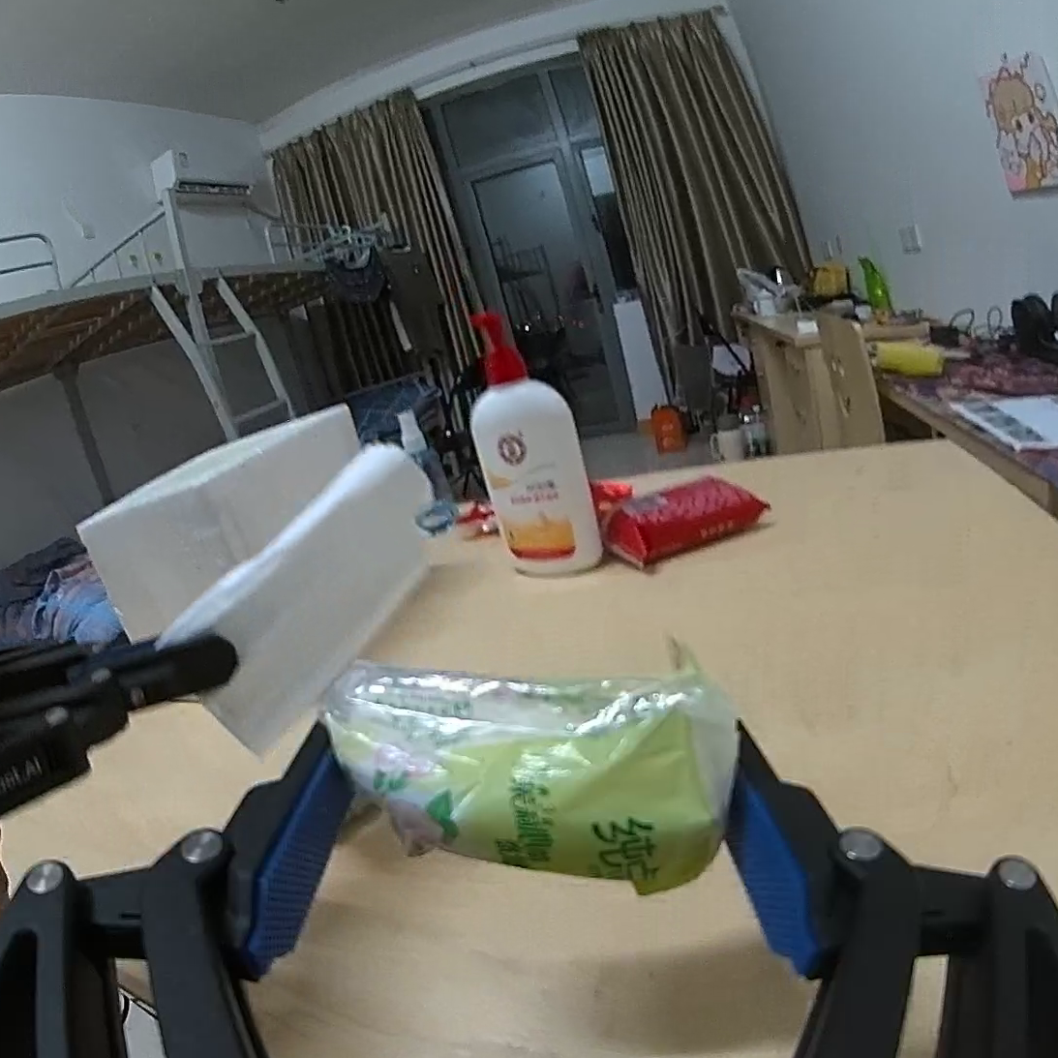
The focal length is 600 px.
Query: If someone said the red packet at pixel (680, 518) is nearer the camera than the green plastic tissue pack, would they be wrong or right?
Result: wrong
Query: Would the red packet at pixel (680, 518) need a longer hook than the green plastic tissue pack to pull it in to the camera?
Result: yes
Query: If this photo were rotated 180 degrees, which would then sit nearer the top edge, the red packet at pixel (680, 518) or the green plastic tissue pack?
Result: the green plastic tissue pack
Query: If you crop this photo a little at a time from the top edge, which of the red pump or the green plastic tissue pack gets cut off first?
Result: the red pump
